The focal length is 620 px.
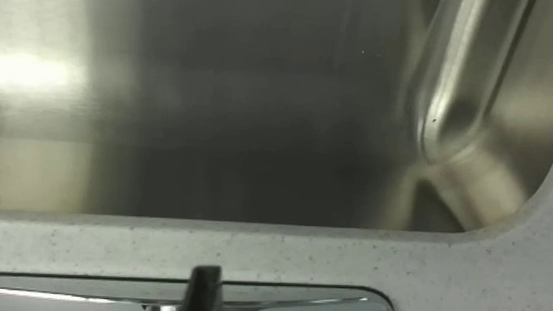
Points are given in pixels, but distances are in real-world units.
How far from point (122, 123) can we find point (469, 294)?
0.259m

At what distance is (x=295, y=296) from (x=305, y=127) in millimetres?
151

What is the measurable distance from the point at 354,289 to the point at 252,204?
86mm

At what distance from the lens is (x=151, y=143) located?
17.53 inches

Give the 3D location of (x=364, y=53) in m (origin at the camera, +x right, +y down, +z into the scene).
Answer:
(0.062, -0.071, 0.450)

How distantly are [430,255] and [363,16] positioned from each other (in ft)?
0.577

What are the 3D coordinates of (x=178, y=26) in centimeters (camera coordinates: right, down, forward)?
(-6.6, -8.6, 42.8)

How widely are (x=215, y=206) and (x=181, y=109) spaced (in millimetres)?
94

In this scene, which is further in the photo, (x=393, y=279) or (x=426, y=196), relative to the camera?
(x=426, y=196)

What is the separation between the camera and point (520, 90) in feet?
1.315

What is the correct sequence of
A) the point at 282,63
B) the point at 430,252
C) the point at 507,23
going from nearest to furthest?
the point at 430,252 → the point at 507,23 → the point at 282,63

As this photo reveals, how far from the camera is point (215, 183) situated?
41.5 centimetres

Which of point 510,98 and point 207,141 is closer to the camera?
point 510,98

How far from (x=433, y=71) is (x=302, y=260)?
184mm

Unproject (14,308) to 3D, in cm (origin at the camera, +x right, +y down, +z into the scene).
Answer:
(-14.0, 8.2, 32.6)

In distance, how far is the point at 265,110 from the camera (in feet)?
1.505

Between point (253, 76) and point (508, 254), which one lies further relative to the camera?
point (253, 76)

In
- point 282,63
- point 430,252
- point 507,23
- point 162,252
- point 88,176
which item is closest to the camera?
point 162,252

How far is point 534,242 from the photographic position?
361 millimetres

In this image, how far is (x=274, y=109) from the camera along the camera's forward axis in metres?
0.459

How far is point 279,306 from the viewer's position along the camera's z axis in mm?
350

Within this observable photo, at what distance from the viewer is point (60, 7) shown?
41.0 centimetres

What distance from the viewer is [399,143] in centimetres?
46.6
